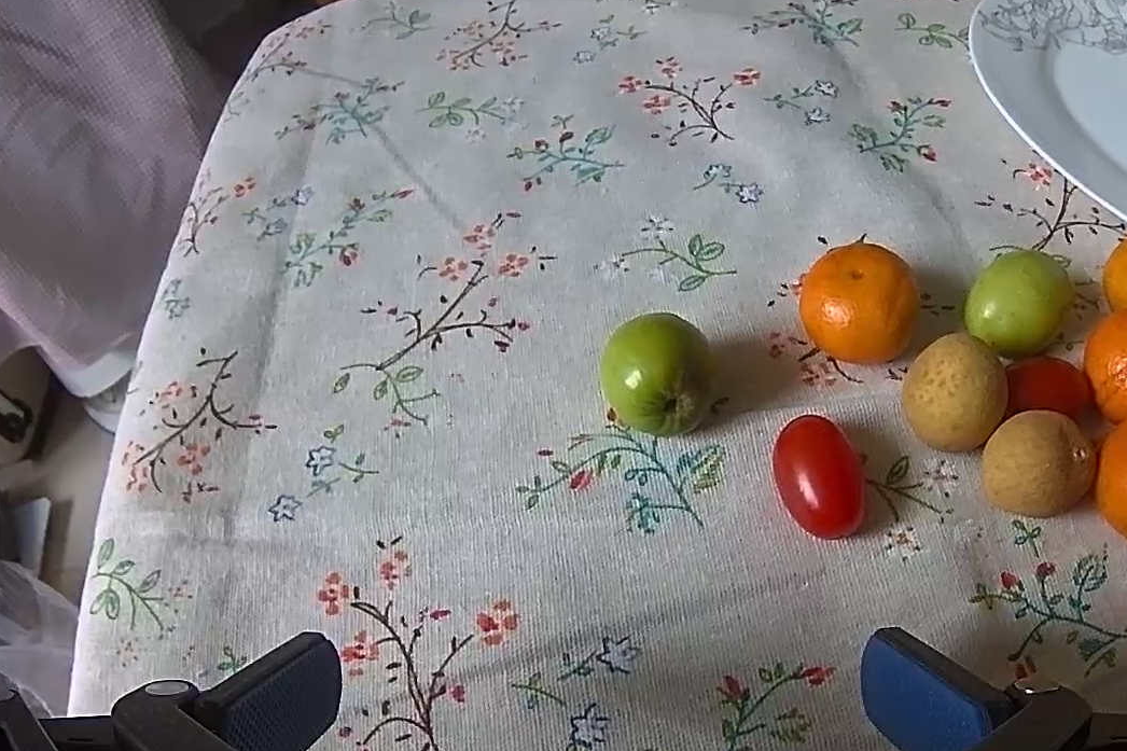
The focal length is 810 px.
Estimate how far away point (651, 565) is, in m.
0.189
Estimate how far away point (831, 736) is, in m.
0.161
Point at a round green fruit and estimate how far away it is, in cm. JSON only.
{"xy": [656, 375], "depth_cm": 18.8}
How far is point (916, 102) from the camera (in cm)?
26.2
